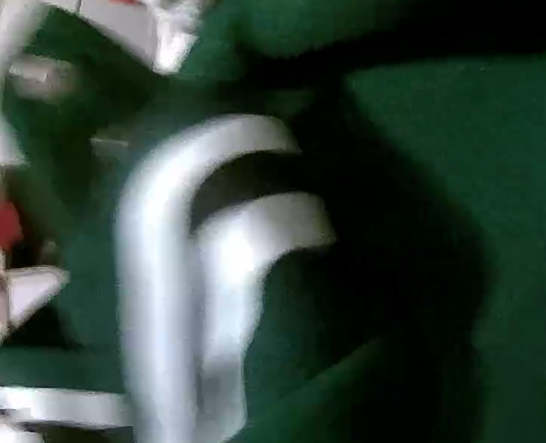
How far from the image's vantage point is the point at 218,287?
3.03 inches

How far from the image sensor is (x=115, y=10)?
138.4 cm

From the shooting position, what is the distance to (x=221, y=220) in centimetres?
7.8

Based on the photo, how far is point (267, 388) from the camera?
0.227 ft

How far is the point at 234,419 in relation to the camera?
0.07 meters

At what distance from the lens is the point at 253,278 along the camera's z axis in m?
0.07

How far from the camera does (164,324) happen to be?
0.262ft

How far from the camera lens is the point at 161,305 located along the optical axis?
8.0 centimetres

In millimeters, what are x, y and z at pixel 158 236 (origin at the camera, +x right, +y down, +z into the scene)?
(-20, 2, 80)

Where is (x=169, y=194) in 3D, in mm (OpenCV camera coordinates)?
(-18, -5, 80)

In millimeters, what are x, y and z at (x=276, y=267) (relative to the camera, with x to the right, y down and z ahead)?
(0, 7, 73)

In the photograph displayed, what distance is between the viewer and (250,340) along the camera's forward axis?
0.07m
